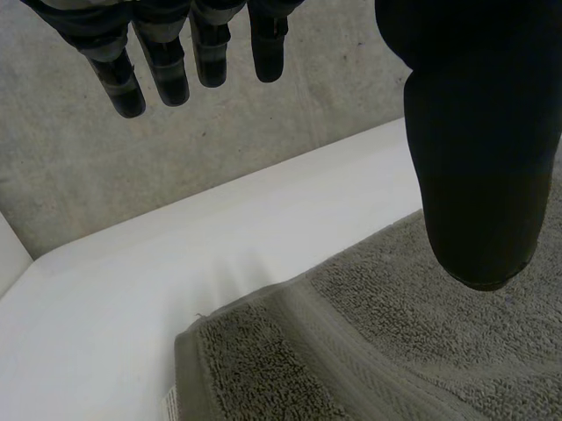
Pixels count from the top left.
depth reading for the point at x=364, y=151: 23.3 in
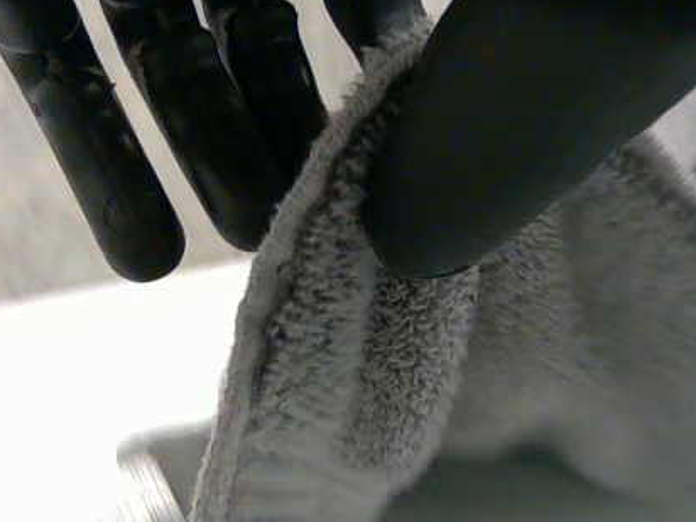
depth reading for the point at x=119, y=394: 19.2 in
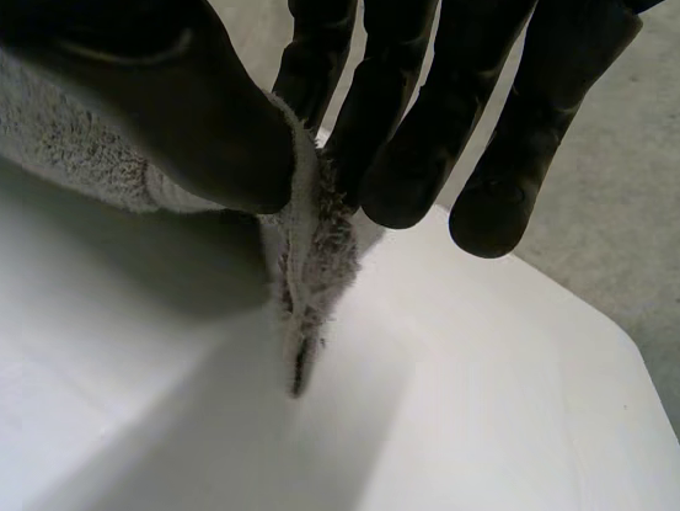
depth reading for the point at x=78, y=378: 7.3 in
